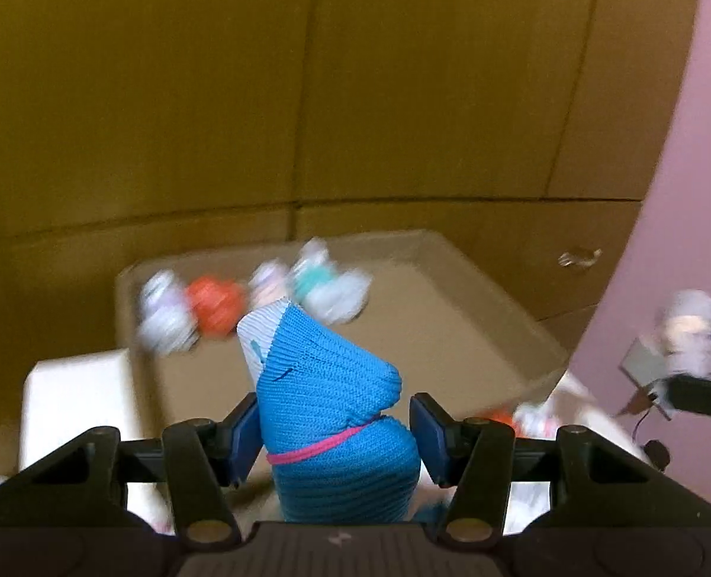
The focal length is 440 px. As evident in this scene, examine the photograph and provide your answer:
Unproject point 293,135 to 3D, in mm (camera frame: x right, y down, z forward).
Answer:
(-51, -128, 348)

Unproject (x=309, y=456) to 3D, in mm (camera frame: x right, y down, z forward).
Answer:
(-12, 46, 113)

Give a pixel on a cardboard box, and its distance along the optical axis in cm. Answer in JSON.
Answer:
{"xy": [495, 307], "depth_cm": 34.5}

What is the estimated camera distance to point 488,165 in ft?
1.562

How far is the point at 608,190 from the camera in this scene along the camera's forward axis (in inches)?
23.64

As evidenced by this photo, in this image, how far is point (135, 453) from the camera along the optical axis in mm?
87

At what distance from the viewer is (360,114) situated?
36.9cm

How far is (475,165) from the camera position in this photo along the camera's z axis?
1.535 ft

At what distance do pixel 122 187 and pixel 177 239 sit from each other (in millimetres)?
65

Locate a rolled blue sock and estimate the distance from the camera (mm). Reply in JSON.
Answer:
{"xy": [330, 401], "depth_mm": 119}

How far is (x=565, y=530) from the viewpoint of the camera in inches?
2.12

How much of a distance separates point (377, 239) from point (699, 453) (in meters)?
0.692

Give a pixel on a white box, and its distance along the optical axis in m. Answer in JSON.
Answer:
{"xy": [74, 406], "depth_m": 0.240}

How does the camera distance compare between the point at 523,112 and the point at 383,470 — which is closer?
the point at 383,470

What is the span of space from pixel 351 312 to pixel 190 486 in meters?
0.277

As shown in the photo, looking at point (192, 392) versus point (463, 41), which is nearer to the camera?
point (192, 392)

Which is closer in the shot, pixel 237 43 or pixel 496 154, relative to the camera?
pixel 237 43

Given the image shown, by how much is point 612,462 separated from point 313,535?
63mm

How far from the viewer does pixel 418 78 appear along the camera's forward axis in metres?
0.380

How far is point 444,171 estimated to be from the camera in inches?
17.80
